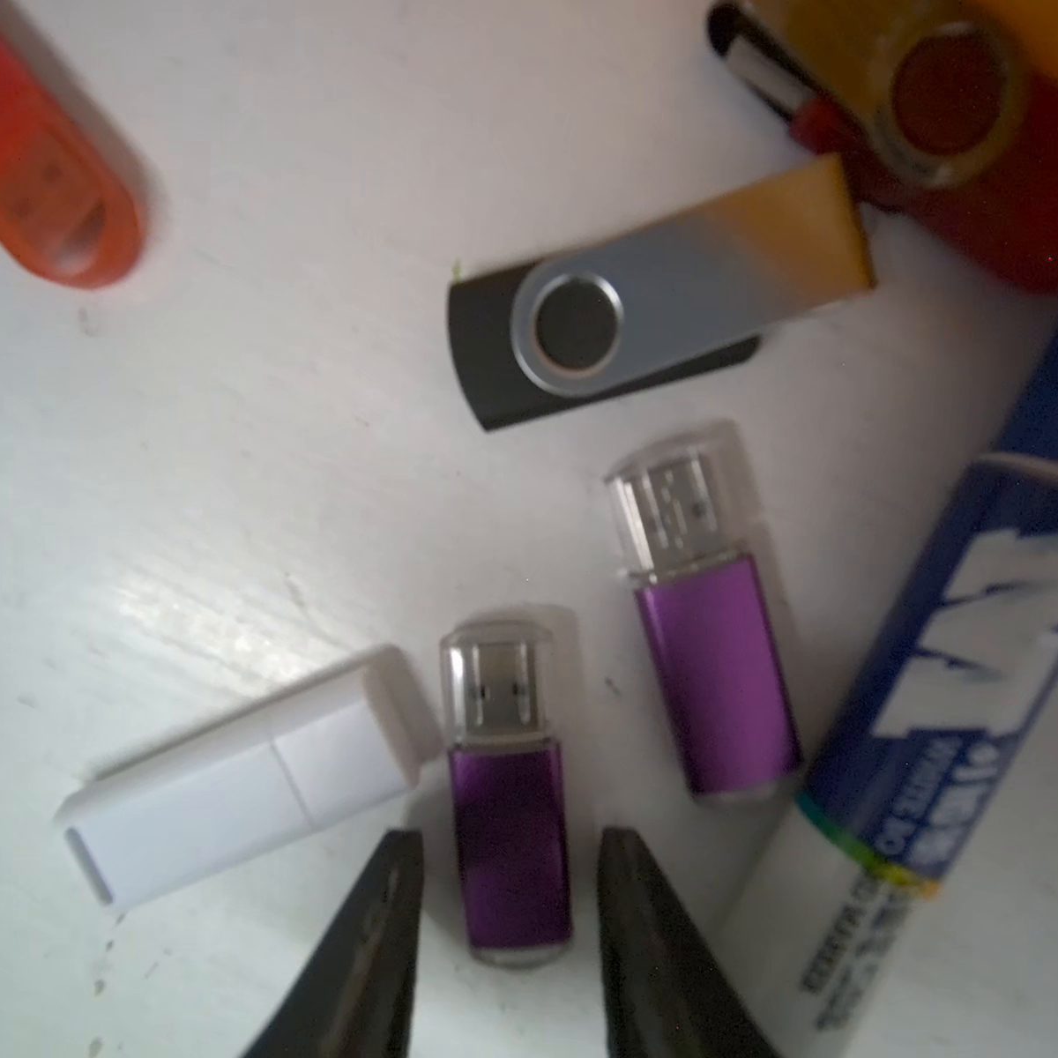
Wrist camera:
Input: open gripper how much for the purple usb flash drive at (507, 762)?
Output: 1.7 centimetres
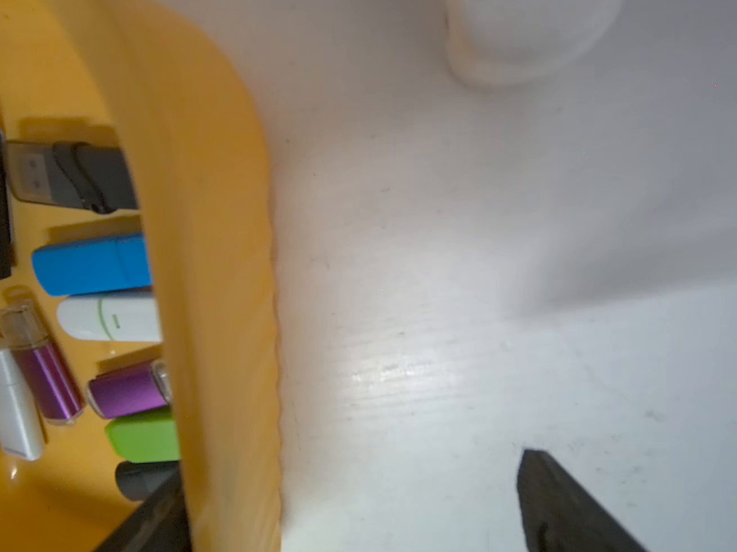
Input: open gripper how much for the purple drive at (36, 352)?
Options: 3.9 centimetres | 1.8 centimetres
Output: 1.8 centimetres
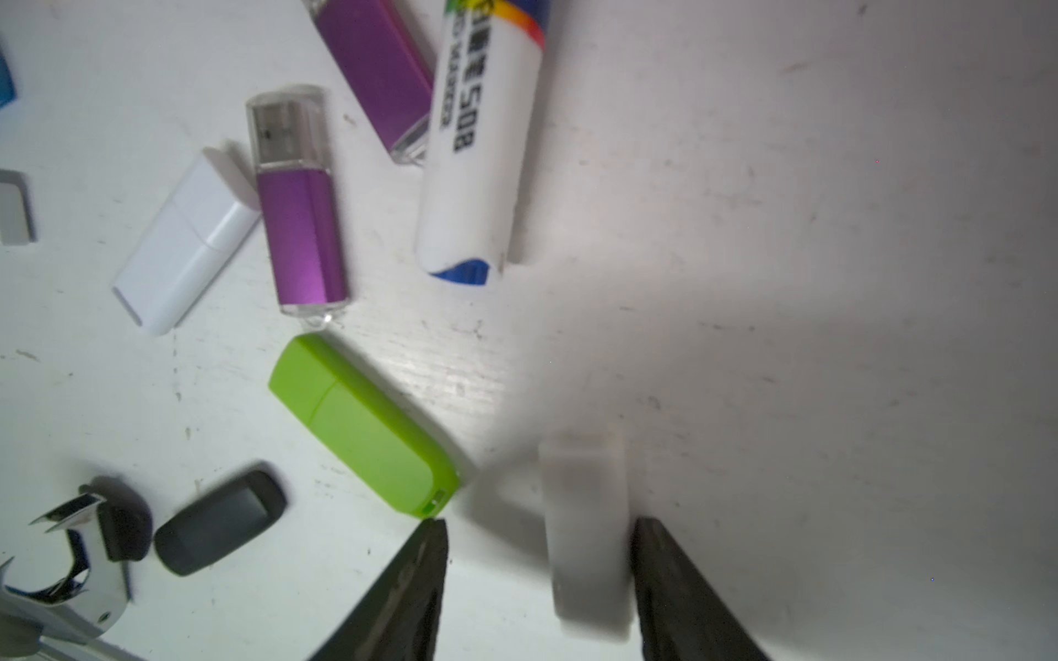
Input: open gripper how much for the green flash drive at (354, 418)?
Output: 2.1 centimetres
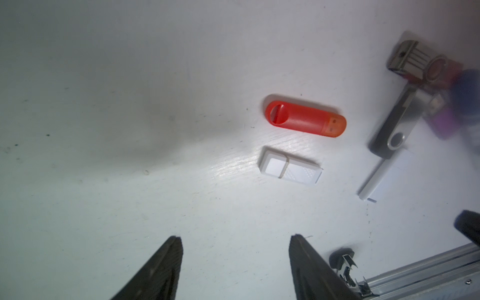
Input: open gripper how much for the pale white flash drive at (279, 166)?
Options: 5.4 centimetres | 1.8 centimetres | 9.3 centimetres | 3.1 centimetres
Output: 1.8 centimetres
